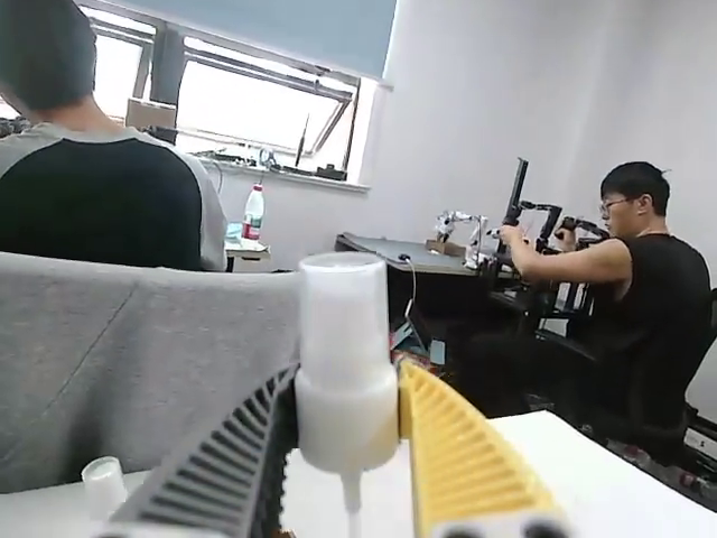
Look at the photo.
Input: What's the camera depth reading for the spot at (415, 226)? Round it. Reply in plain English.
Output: I'd say 2.9 meters.
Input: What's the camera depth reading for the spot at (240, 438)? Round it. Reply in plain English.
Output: I'd say 0.1 meters.
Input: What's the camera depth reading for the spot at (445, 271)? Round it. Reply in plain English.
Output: I'd say 2.3 meters.
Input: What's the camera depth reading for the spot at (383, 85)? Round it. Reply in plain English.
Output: I'd say 2.6 meters.
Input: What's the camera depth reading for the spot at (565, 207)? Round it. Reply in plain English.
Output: I'd say 3.1 meters.
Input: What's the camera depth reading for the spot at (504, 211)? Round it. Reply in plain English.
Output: I'd say 3.0 meters.
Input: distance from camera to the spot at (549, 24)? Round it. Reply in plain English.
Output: Roughly 2.9 meters.
